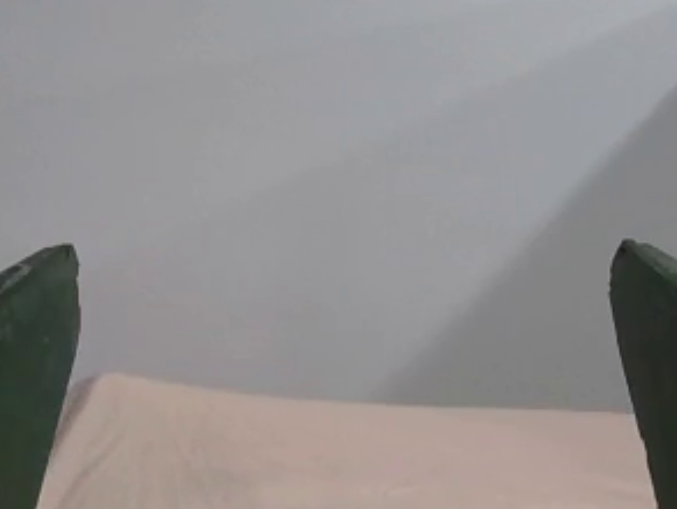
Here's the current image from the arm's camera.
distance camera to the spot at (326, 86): 85 cm
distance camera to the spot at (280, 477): 30 cm
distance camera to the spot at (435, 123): 91 cm
